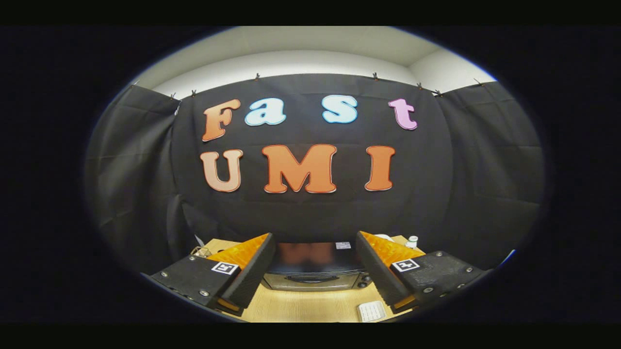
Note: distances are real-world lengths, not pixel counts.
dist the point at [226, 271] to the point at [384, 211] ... 94 cm
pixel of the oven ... [315, 271]
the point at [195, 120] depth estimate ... 81 cm
